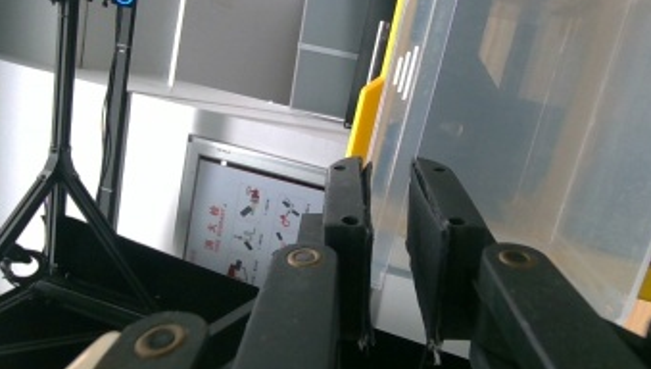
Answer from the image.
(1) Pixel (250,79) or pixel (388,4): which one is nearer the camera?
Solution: pixel (388,4)
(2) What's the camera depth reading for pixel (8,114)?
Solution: ~1.69 m
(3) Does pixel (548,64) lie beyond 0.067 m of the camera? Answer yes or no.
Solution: yes
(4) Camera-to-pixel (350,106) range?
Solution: ~1.85 m
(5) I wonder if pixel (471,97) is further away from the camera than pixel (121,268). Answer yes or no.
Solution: no
